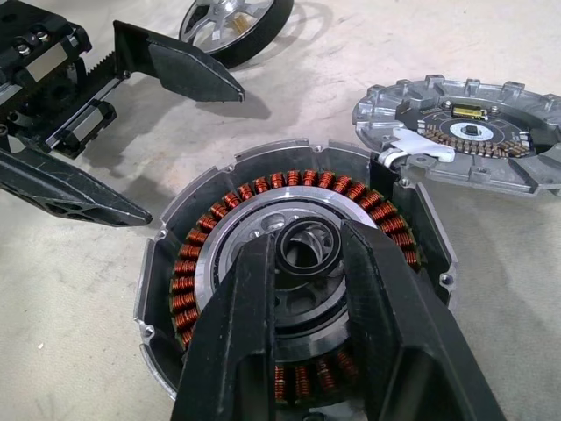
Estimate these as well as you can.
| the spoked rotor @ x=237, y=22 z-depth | 20.8 centimetres |
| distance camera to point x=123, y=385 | 11.5 centimetres |
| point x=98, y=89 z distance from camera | 17.0 centimetres |
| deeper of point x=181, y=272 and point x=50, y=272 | point x=50, y=272 |
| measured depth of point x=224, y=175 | 12.5 centimetres |
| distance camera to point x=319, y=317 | 9.0 centimetres |
